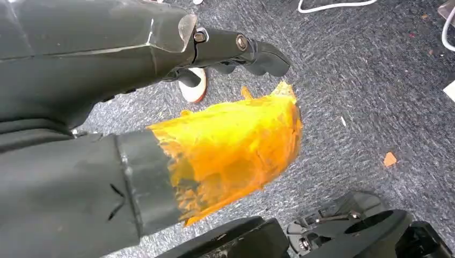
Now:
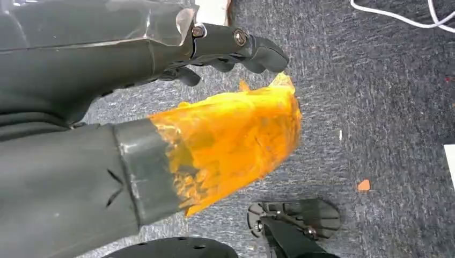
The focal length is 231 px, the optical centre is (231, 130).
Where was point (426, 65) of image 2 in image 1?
[388, 31]
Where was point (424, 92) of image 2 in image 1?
[398, 53]
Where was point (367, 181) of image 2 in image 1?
[390, 154]
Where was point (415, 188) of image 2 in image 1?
[440, 141]
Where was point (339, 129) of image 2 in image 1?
[339, 117]
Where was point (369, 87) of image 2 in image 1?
[348, 69]
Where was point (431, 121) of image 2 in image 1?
[418, 74]
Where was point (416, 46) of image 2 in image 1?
[371, 20]
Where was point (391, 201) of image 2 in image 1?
[424, 164]
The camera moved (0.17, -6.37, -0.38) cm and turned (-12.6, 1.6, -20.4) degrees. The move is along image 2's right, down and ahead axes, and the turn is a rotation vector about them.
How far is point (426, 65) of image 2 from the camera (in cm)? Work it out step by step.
Same point in image 1: (388, 31)
Lens distortion: small
Without the rotation = (388, 31) rotated by (12.6, -1.6, 20.4) degrees = (429, 36)
Parallax in y = 36 - 65 = -29 px
Pixels from centre = 36 - 130 = -94 px
Depth = (focal length * move down - pixels from centre * move ahead) / parallax = (231 * (-6.37) - (-94) * (-0.38)) / (-29) = (-1471.47 - 35.72) / (-29) = -1507.19 / (-29) = 52.0 cm
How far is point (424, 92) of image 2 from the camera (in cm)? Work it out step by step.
Same point in image 1: (398, 53)
Lens distortion: small
Without the rotation = (398, 53) rotated by (12.6, -1.6, 20.4) degrees = (426, 63)
Parallax in y = 63 - 92 = -29 px
Pixels from centre = 63 - 130 = -67 px
Depth = (focal length * move down - pixels from centre * move ahead) / parallax = (231 * (-6.37) - (-67) * (-0.38)) / (-29) = (-1471.47 - 25.46) / (-29) = -1496.93 / (-29) = 51.6 cm
